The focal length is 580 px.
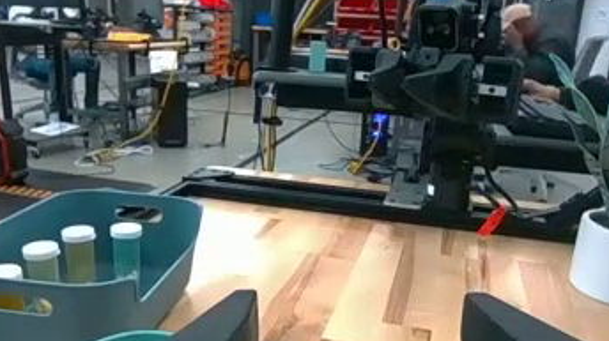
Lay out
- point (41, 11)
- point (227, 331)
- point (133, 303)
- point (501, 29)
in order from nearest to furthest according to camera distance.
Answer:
point (227, 331), point (133, 303), point (501, 29), point (41, 11)

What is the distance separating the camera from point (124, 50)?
135.92 inches

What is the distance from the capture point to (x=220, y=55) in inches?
161.66

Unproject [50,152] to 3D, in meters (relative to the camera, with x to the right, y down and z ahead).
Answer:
(-1.507, -0.100, 3.427)

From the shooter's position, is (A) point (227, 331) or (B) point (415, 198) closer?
(A) point (227, 331)

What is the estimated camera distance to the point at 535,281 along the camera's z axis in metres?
0.459

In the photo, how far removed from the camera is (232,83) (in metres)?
4.158

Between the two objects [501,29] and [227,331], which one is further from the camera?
[501,29]

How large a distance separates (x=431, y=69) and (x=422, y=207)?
5.99 inches

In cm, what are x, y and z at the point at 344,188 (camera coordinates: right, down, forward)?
(4.6, 2.2, 66.5)

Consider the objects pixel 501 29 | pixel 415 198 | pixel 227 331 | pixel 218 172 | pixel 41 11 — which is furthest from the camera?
pixel 41 11

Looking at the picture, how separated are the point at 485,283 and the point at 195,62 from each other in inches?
150.92

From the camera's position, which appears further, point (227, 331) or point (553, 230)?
point (553, 230)

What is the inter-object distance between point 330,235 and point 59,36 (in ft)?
10.565

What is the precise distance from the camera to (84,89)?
377.0 centimetres

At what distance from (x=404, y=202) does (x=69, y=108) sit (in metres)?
3.428

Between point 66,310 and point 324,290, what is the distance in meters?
0.190

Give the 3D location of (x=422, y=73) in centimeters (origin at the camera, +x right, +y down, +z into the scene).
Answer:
(10.7, -8.8, 53.0)

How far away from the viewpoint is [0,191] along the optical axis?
2.833 m

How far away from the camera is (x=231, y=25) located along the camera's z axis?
4072mm

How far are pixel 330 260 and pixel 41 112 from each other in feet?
12.331

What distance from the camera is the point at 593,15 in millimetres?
3760

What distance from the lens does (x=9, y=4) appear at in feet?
10.984
